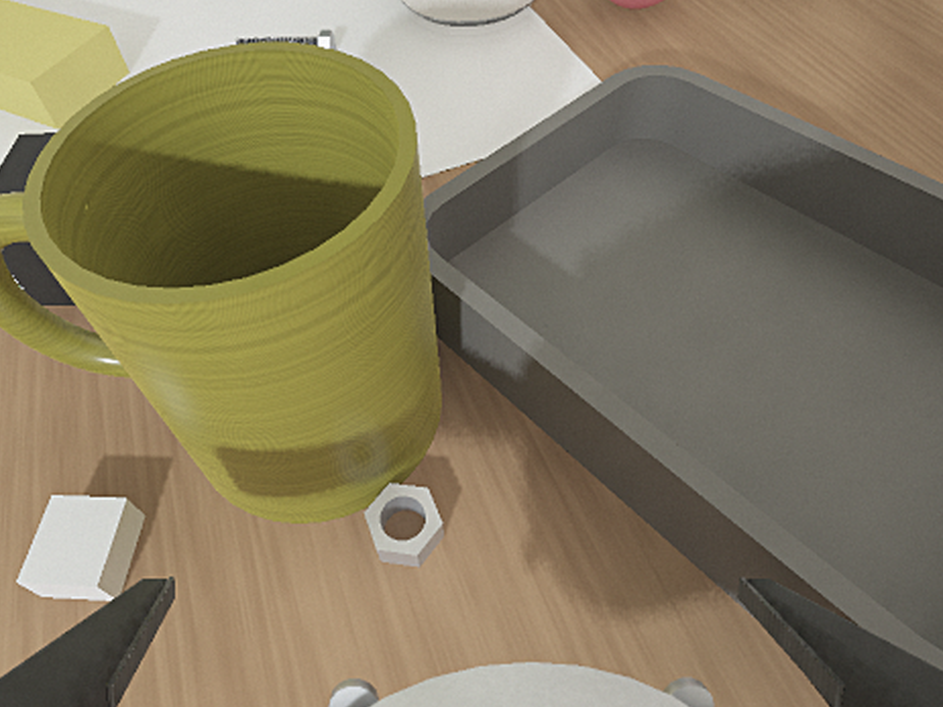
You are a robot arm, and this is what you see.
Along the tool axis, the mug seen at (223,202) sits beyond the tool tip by 0.055 meters.
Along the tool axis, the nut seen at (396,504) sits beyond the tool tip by 0.037 meters.
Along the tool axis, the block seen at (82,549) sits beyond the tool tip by 0.031 meters.
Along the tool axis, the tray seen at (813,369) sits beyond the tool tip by 0.053 meters.
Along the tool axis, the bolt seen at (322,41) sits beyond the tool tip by 0.187 meters.
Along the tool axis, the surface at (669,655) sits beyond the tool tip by 0.011 meters.
